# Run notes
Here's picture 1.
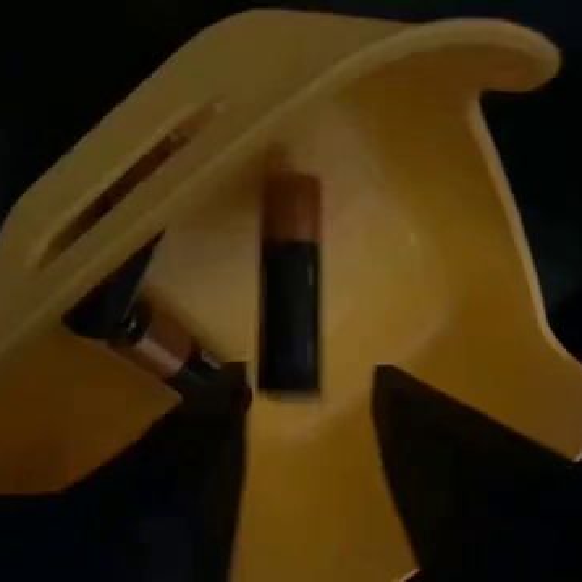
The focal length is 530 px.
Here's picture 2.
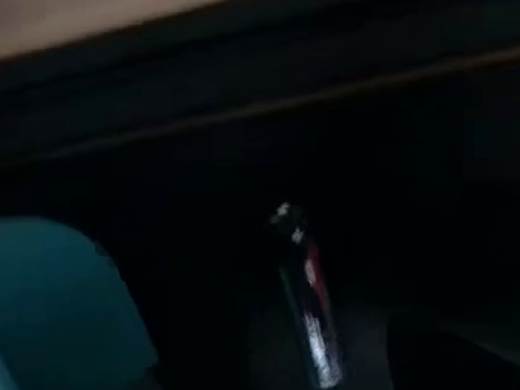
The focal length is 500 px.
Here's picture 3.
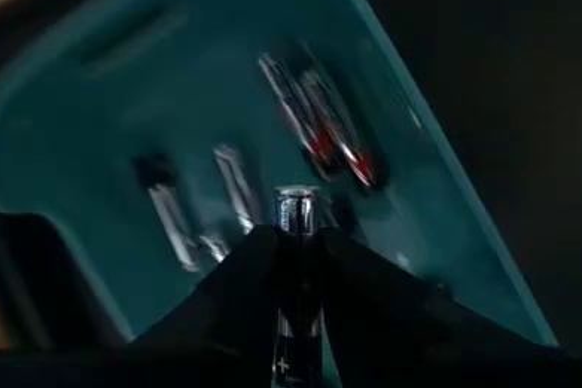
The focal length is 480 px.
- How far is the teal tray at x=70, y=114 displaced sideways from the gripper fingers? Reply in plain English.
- Seen from the wrist camera, the teal tray at x=70, y=114 is offset from the fingertips by 6.3 cm left.
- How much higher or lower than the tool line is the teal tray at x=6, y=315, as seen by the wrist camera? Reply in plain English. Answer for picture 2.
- In the wrist camera image, the vertical offset of the teal tray at x=6, y=315 from the gripper's pointing line is 1.0 cm up.
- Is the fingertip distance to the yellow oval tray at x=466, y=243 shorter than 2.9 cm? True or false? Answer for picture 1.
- false
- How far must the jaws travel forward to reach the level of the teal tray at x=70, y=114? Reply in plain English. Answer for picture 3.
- The teal tray at x=70, y=114 lies ahead of the gripper tips, along the gripper axis, by 4.2 cm.
